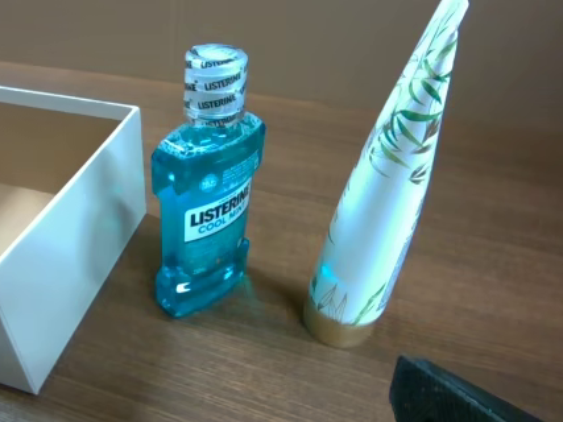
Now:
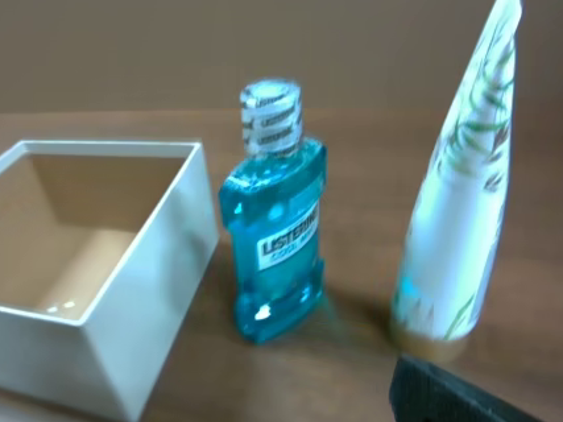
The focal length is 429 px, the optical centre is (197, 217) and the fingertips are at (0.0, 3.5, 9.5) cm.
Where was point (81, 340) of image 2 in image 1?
out of view
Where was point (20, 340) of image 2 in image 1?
out of view
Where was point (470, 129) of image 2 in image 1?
[405, 118]
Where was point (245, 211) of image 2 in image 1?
[178, 178]
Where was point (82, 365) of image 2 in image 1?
out of view
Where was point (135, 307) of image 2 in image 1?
[49, 269]
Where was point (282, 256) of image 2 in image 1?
[210, 230]
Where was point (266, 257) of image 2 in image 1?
[194, 229]
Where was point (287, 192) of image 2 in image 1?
[222, 163]
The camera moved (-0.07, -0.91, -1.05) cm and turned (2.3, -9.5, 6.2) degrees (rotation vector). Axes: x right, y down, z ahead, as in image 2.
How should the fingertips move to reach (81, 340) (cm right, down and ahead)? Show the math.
Same point in image 1: out of view, so can't triangulate
Depth by eye ≈ 21.9 cm
Right of the camera = (x - centre x) · depth / focal length = (81 - 197) · 21.9 / 429 = -5.9 cm
Down from the camera = (y - centre y) · depth / focal length = (340 - 217) · 21.9 / 429 = 6.3 cm
From the fingertips = (right, down, depth) - fingertips = (-5.9, 6.3, 21.9) - (0.0, 3.5, 9.5) = (-5.9, 2.8, 12.4) cm
Between the fingers? no
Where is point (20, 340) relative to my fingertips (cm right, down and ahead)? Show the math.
Same point in image 1: out of view, so can't triangulate
Depth by eye ≈ 24.6 cm
Right of the camera = (x - centre x) · depth / focal length = (20 - 197) · 24.6 / 429 = -10.1 cm
Down from the camera = (y - centre y) · depth / focal length = (340 - 217) · 24.6 / 429 = 7.1 cm
From the fingertips = (right, down, depth) - fingertips = (-10.1, 7.1, 24.6) - (0.0, 3.5, 9.5) = (-10.1, 3.6, 15.1) cm
Between the fingers? no
